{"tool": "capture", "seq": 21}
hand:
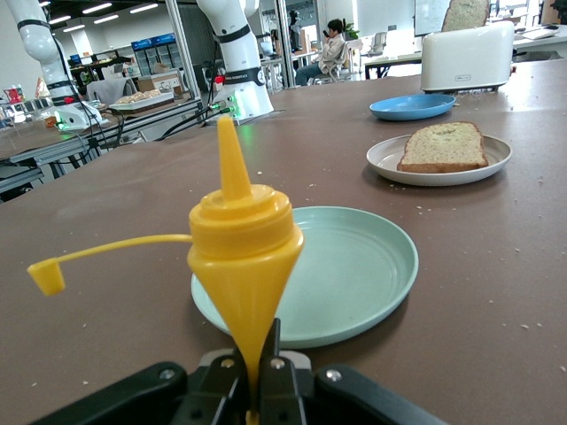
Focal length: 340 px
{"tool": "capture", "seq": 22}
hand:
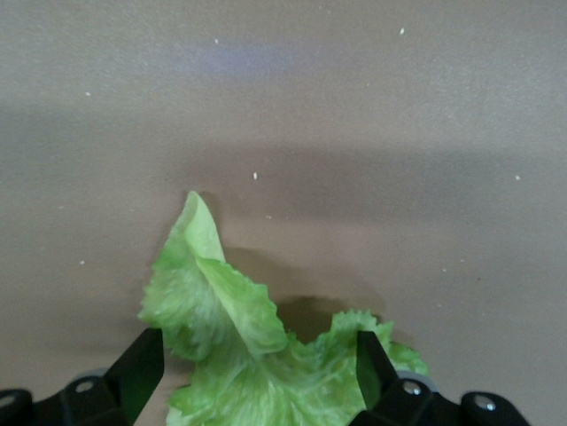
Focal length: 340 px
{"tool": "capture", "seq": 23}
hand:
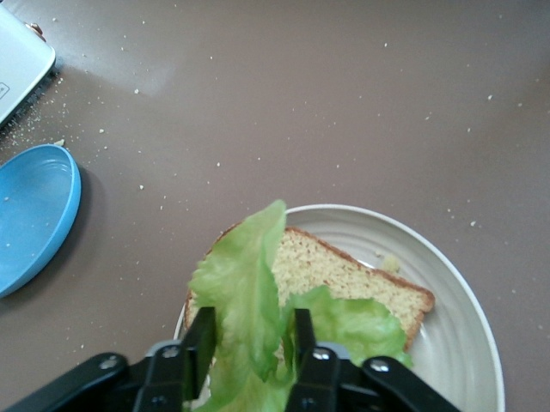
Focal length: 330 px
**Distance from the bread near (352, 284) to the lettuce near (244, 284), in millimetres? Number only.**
85

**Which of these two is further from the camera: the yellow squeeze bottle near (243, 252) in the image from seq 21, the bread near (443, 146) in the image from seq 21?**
bread

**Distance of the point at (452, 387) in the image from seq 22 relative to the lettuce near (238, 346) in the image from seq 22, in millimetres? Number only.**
114

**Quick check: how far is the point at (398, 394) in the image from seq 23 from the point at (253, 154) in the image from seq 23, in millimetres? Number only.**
255

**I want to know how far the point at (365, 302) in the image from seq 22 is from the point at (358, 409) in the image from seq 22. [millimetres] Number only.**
48

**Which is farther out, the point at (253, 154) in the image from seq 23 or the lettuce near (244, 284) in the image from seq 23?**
point at (253, 154) in the image from seq 23

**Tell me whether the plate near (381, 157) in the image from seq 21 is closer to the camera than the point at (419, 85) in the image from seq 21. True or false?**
True

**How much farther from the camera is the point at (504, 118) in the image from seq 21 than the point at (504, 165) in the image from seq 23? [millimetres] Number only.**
462

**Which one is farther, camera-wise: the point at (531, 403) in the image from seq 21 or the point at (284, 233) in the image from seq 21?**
point at (531, 403) in the image from seq 21

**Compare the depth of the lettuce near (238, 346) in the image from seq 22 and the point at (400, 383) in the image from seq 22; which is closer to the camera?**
point at (400, 383) in the image from seq 22

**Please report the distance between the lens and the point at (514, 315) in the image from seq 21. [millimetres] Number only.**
246

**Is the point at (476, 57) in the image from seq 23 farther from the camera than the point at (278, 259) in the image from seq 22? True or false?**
True

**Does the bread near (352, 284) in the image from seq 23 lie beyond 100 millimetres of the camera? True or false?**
True

